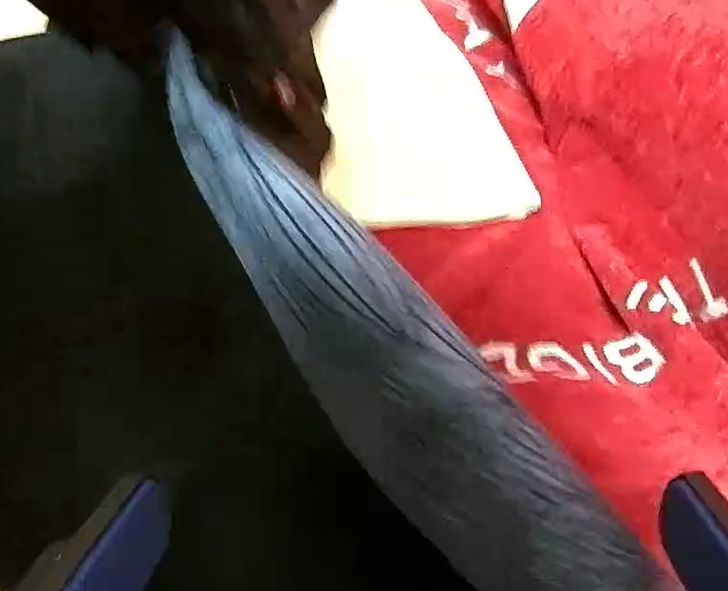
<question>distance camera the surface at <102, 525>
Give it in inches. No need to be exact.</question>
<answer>4 in</answer>
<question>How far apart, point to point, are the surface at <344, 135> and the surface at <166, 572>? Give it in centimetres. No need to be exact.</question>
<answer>19 cm</answer>
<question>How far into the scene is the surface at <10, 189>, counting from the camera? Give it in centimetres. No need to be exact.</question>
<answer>17 cm</answer>
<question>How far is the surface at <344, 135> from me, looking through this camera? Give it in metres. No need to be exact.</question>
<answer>0.25 m</answer>
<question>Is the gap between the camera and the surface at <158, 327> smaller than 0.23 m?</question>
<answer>Yes</answer>
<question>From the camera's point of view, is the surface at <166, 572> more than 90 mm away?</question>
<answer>Yes</answer>
